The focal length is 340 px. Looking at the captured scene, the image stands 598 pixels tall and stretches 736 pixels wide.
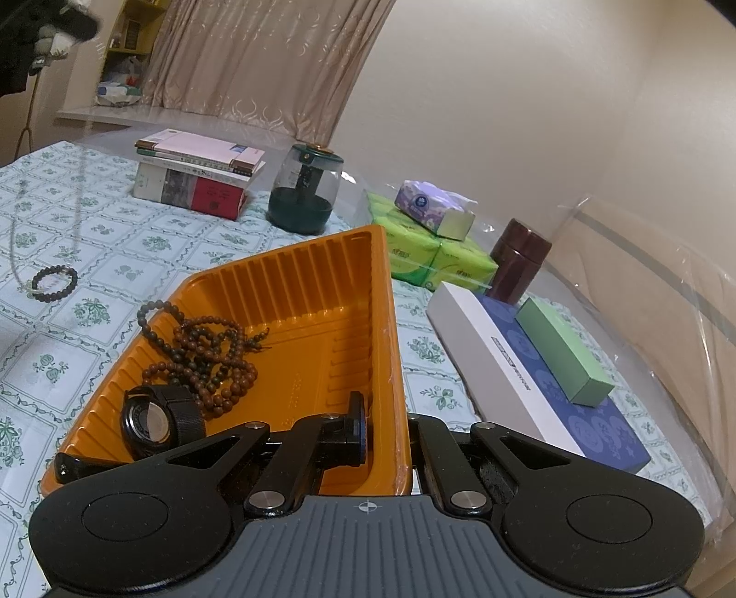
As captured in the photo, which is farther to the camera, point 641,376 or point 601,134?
point 601,134

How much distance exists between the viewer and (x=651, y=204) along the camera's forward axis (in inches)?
41.34

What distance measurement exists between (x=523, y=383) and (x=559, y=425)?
6.5cm

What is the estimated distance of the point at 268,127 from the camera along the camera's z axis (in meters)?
1.81

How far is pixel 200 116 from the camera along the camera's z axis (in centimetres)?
158.5

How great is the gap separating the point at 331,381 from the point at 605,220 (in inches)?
64.57

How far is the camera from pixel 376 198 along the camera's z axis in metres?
0.68

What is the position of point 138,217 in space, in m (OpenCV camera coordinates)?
(-0.357, -0.156, 0.433)

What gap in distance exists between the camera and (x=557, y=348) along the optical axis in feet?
1.39

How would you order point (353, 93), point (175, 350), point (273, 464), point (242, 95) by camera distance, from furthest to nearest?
point (242, 95) > point (353, 93) > point (175, 350) > point (273, 464)

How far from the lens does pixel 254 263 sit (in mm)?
305

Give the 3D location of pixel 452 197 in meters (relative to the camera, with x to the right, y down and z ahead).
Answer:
(0.160, -0.228, 0.609)

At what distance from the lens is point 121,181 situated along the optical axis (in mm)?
517

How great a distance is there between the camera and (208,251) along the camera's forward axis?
0.43 meters

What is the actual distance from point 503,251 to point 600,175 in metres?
1.30

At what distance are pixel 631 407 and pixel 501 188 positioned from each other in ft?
3.77

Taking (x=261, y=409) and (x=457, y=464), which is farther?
(x=261, y=409)

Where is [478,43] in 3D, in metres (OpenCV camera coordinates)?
(0.468, -1.157, 1.050)

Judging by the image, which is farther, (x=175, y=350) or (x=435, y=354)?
(x=435, y=354)

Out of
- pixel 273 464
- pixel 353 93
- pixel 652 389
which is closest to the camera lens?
pixel 273 464

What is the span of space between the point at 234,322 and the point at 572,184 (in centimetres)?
172.6

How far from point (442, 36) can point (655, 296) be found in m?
1.32

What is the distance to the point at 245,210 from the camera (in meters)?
0.60
